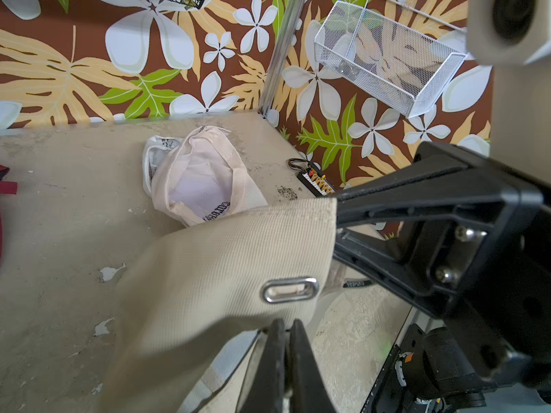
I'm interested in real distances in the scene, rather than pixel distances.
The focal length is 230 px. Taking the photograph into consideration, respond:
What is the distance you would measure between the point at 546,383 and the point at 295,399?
0.094m

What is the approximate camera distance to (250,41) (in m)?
0.666

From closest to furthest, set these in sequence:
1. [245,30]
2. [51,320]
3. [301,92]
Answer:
[51,320] → [245,30] → [301,92]

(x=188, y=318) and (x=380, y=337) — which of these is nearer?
(x=188, y=318)

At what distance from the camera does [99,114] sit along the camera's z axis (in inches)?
21.86

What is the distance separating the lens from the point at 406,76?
0.518m

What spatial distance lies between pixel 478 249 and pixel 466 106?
1.738 feet

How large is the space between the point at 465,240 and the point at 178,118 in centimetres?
73.0

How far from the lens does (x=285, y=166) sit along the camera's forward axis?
669 millimetres

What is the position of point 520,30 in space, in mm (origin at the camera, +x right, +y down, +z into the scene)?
(79, -53, 69)

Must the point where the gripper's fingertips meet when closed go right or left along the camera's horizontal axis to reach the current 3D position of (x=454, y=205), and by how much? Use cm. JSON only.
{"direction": "right", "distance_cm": 6.4}

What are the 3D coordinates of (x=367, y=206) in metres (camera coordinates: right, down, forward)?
(0.040, 0.000, 0.097)

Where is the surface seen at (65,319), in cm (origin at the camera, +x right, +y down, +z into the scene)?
(-26.2, 13.3, 31.0)

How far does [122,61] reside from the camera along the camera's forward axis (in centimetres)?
51.1

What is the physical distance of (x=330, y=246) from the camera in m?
0.096

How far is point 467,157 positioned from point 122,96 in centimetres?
67.4

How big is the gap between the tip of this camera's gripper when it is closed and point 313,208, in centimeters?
5.0

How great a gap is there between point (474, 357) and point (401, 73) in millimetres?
600

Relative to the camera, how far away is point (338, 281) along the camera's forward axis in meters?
0.129

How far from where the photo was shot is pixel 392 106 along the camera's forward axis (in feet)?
1.454

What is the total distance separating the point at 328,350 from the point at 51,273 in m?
0.421

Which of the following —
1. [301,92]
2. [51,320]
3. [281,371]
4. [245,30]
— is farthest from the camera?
[301,92]

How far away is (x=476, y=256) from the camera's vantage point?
8.8cm

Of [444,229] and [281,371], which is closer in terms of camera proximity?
[281,371]

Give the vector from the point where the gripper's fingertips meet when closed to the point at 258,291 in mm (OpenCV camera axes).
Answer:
(-13, -16, 1)

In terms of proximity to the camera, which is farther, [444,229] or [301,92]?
[301,92]

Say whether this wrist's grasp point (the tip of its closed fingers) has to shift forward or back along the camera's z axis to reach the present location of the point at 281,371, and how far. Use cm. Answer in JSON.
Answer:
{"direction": "back", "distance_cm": 2.6}
